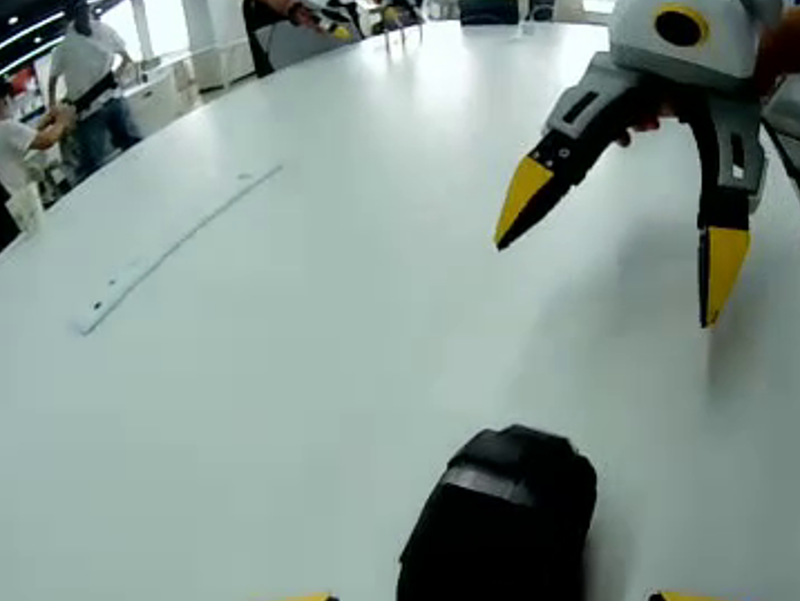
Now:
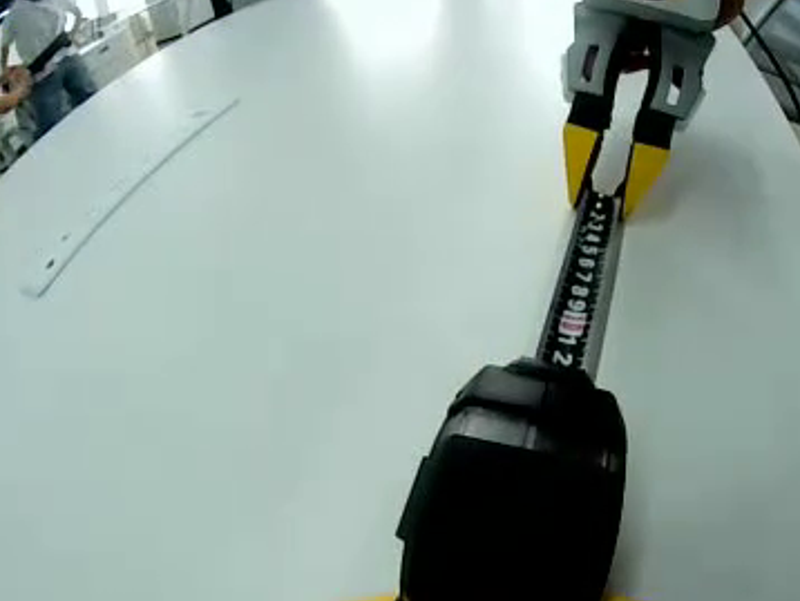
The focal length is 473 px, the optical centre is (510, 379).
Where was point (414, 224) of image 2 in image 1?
[439, 296]
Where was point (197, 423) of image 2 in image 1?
[235, 461]
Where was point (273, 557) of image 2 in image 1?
[296, 581]
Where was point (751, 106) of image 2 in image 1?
hidden
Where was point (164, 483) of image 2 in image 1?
[201, 510]
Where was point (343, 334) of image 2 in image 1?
[370, 392]
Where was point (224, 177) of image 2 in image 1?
[267, 239]
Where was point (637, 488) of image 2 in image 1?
[626, 538]
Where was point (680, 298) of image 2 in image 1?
[678, 367]
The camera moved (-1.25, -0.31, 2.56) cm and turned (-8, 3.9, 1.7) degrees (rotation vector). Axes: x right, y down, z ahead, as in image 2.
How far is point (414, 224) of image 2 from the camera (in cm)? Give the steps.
Match in image 1: (439, 296)
Lens distortion: too large to triangulate
Estimated depth ≈ 26.9 cm
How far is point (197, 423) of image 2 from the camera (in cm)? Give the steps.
Match in image 1: (235, 461)
Lens distortion: too large to triangulate
Estimated depth ≈ 19.3 cm
